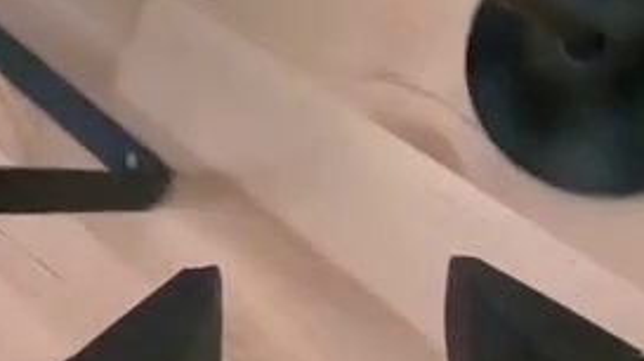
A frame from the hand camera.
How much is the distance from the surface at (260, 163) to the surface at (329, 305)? I'd say 0.049 metres.
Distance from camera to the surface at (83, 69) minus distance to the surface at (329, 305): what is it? 0.048 metres, approximately.
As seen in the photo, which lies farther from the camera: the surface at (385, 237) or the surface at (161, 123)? The surface at (161, 123) is the more distant one.
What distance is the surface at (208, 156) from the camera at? Roughly 0.253 metres from the viewpoint.
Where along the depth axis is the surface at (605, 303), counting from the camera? I'd say 0.196 metres.
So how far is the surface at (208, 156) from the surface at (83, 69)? roughly 0.068 metres
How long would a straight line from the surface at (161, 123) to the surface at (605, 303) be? Straight line: 0.151 metres.
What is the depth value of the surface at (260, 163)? That's 0.243 metres.
